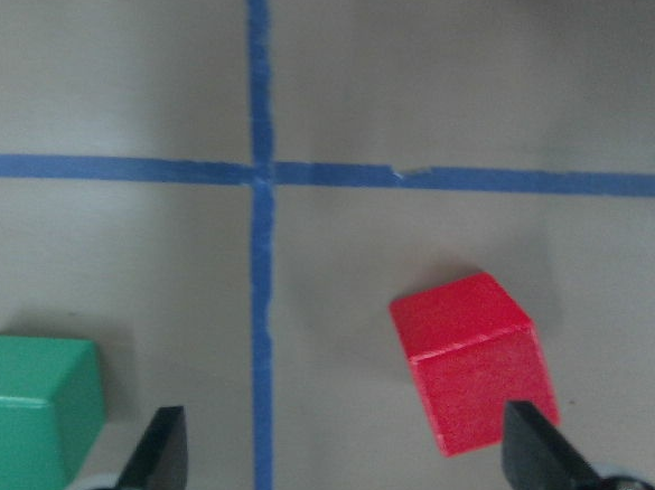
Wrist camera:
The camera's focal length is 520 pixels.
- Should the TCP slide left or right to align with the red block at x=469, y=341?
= right
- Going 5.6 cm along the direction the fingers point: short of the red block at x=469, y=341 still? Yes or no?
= no
